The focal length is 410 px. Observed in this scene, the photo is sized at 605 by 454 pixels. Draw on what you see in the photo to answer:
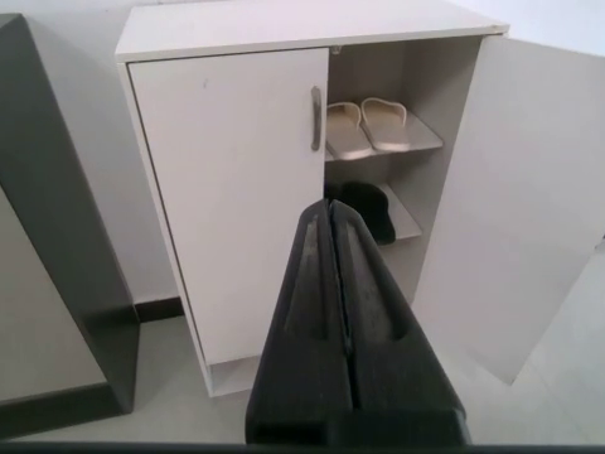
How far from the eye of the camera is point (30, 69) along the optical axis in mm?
614

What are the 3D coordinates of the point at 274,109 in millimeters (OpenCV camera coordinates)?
(-37, -147, 526)

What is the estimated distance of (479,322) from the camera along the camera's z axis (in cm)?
75.9

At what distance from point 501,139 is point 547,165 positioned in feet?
0.228

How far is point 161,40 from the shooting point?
1.576 feet

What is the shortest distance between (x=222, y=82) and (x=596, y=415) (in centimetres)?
101.4

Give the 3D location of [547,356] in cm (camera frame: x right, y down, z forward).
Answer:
(57.7, 30.5, 99.6)

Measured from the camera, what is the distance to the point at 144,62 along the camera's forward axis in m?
0.459

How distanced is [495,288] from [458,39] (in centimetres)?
39.4

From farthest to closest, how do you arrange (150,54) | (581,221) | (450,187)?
(450,187)
(581,221)
(150,54)

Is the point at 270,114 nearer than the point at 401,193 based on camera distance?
Yes

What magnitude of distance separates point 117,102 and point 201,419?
2.120ft

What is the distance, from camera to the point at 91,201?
800 mm

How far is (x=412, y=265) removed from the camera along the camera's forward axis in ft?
2.819

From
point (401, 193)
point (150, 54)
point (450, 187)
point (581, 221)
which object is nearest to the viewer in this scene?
point (150, 54)

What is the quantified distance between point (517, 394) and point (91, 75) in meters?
1.062

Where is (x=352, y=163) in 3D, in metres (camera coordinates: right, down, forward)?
(0.103, -0.136, 0.903)

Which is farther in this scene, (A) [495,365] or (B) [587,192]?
(A) [495,365]

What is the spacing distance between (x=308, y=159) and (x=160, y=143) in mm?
195

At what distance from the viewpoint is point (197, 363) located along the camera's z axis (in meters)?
0.967

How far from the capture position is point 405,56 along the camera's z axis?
0.787 m

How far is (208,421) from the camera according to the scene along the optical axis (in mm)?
867
